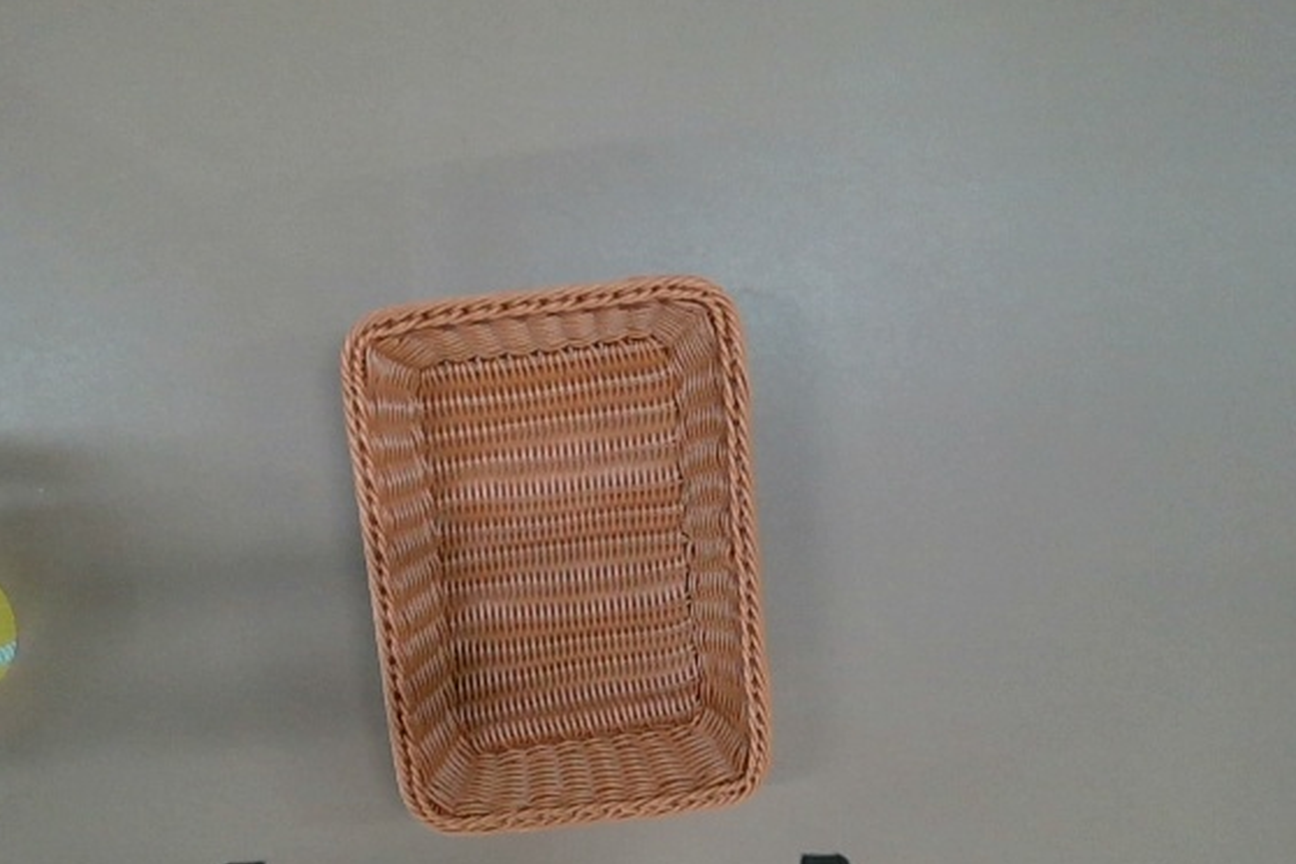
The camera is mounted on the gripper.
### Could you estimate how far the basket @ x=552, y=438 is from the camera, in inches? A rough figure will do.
24

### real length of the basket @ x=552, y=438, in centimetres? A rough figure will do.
34

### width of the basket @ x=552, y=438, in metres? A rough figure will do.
0.24

